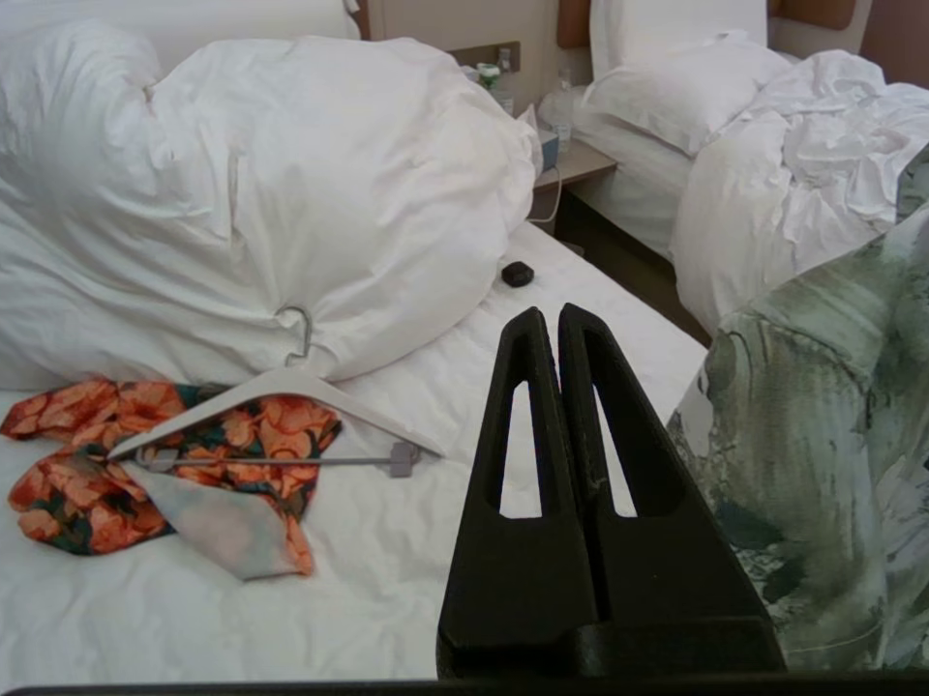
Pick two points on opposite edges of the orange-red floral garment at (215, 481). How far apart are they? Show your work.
Physical span ≈ 33.6 cm
Edges: (37, 462), (313, 492)
Span in pixels = √((313 − 37)² + (492 − 462)²) = 278 px
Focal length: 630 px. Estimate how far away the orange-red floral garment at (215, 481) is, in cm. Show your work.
Distance from the camera = focal length × physical span ÷ span in pixels = 630 × 33.6 ÷ 278 = 76.1 cm
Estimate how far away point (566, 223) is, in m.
2.15
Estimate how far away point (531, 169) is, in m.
1.23
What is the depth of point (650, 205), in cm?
174.5
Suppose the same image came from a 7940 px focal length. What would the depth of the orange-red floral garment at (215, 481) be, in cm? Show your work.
Distance from the camera = focal length × physical span ÷ span in pixels = 7940 × 33.6 ÷ 278 = 959.7 cm
